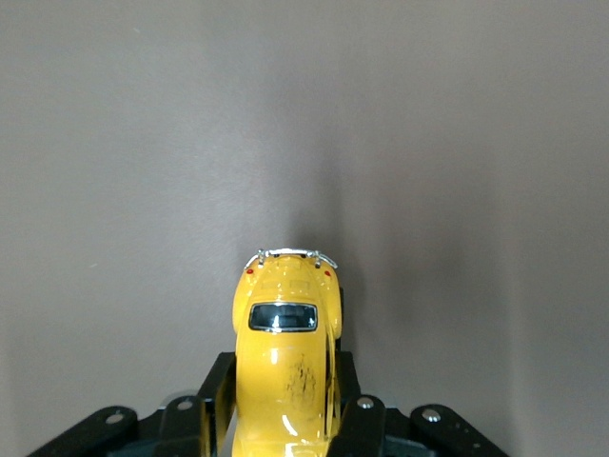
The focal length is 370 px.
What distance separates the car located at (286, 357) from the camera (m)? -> It's 0.133 metres away.
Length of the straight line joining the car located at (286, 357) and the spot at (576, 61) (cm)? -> It's about 24.9 centimetres.
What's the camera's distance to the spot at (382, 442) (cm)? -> Its depth is about 9.7 centimetres.
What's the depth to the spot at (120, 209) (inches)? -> Approximately 9.1 inches.
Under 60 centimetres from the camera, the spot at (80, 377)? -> yes
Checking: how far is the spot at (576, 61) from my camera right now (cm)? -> Close to 22.7 centimetres.
